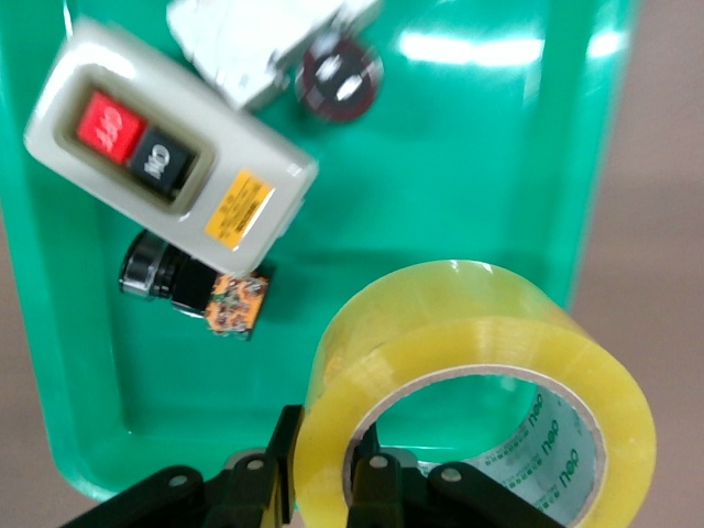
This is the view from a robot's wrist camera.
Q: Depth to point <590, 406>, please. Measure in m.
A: 0.12m
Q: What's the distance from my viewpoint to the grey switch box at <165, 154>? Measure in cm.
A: 16cm
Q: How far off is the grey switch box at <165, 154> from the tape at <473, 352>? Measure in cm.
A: 13cm
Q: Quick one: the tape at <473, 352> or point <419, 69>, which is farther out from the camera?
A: point <419, 69>
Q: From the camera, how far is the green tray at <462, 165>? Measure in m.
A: 0.21m
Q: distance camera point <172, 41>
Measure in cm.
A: 19cm
